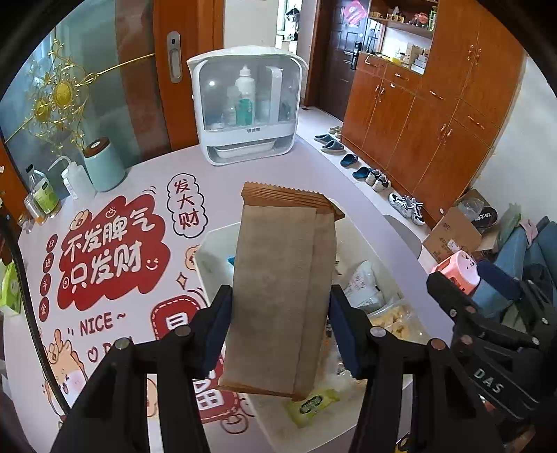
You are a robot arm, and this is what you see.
farther one between the point at (449, 327) and the point at (269, 162) - the point at (269, 162)
estimated 3D distance, the point at (447, 246) to the point at (269, 162) - 137.0 cm
the point at (268, 383) camera range - 9.7 cm
more distant of the point at (447, 246) / the point at (408, 364) - the point at (447, 246)
depth gap the point at (334, 95) vs the point at (381, 190) - 78.2 cm
distance from the point at (408, 364) to the point at (449, 327) - 41.2 cm
d(the point at (334, 95), the point at (268, 383)) - 318.9 cm
